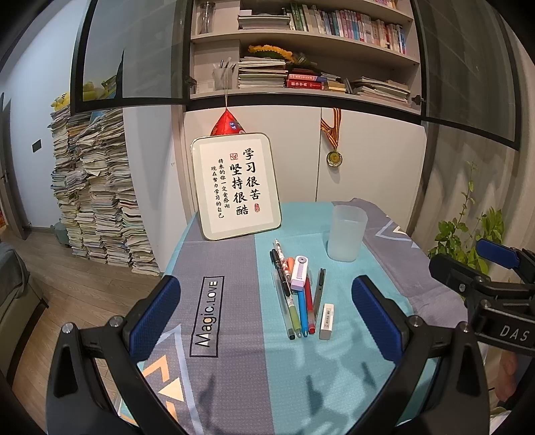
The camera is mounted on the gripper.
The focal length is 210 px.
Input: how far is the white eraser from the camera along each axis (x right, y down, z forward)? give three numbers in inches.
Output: (3.4, 5.7, 10.5)
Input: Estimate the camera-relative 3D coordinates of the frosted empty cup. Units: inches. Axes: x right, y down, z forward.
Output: (5.8, 1.1, 14.3)
